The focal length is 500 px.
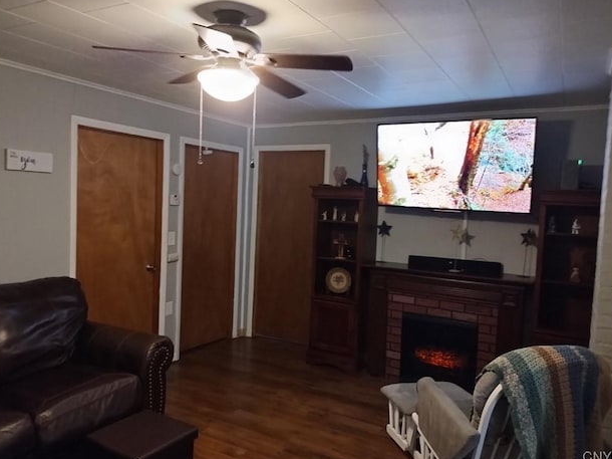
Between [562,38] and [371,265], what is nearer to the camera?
[562,38]

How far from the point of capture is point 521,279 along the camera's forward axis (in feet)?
12.8

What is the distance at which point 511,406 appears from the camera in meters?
2.01

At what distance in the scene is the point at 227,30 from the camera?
6.80 feet

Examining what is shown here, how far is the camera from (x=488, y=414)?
2079 millimetres

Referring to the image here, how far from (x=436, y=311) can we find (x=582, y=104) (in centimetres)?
196

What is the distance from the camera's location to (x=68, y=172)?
353 cm

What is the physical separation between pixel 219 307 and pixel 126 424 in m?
2.75

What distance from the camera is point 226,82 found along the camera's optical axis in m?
2.11

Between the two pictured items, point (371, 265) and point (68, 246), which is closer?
point (68, 246)

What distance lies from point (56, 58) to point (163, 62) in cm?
67

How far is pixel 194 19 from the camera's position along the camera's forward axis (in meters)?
2.27

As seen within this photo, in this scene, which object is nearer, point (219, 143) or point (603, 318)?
point (603, 318)

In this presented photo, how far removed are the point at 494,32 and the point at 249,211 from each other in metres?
3.46

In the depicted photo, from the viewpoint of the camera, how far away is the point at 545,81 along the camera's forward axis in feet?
10.5

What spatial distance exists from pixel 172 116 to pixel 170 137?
190 millimetres

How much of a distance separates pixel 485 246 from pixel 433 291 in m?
0.63

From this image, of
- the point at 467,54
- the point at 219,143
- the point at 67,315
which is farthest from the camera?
the point at 219,143

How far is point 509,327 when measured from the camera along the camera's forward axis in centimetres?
384

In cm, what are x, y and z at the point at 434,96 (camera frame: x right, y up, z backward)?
(97, 100, -375)

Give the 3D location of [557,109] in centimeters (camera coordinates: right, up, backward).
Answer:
(200, 95, -396)

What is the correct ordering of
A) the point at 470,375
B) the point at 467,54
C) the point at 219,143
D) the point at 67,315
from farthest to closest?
1. the point at 219,143
2. the point at 470,375
3. the point at 67,315
4. the point at 467,54

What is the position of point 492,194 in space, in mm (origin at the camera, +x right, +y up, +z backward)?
(1461, 276, -3910)
